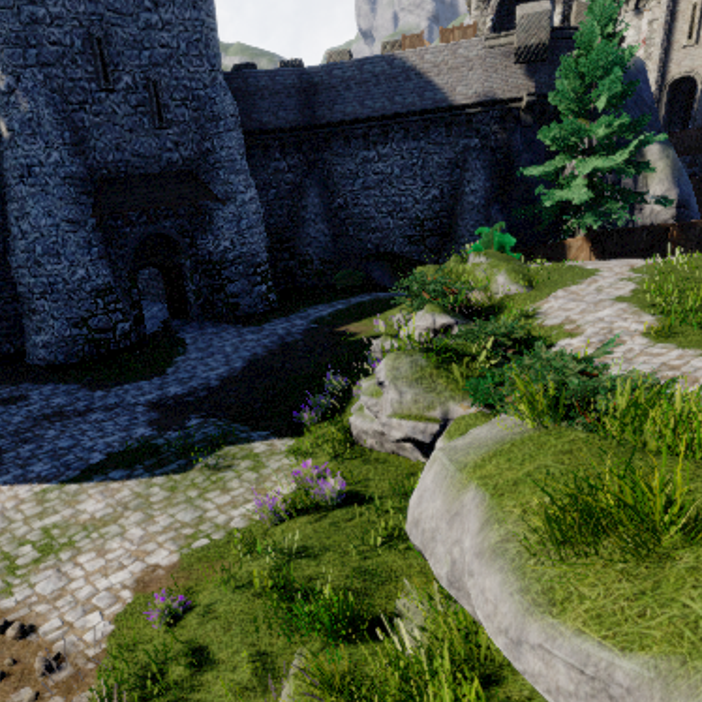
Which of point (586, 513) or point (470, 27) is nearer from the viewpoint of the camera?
point (586, 513)

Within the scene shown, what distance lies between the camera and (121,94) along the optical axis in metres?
24.4

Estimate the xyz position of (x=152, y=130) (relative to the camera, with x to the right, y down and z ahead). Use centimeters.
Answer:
(-837, -895, 2562)

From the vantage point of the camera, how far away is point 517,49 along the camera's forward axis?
3020cm

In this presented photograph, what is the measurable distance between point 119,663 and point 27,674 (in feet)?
4.15

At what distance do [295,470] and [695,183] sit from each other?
36.5 m

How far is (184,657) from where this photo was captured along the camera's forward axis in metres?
6.51

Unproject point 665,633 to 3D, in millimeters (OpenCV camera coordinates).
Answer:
(1590, 1469, 3166)

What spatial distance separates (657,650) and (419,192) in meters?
31.9

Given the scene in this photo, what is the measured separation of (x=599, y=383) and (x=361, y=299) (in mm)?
22444

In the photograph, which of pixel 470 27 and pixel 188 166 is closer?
pixel 188 166

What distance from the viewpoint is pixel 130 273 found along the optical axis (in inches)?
998

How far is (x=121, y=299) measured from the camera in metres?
24.7

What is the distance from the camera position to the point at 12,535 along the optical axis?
33.5ft

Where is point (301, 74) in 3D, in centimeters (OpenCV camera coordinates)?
(-280, -1338, 3224)

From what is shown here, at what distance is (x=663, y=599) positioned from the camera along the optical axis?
335 cm

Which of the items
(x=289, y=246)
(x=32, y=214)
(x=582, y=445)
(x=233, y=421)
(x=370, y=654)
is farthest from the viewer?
(x=289, y=246)

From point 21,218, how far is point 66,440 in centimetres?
1158

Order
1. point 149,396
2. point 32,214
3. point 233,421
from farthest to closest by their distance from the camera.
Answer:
point 32,214 > point 149,396 > point 233,421

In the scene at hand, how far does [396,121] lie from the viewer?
32424 millimetres

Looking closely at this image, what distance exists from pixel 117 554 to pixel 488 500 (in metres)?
7.25

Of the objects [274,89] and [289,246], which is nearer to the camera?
[274,89]

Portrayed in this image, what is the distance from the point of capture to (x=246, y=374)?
1987cm
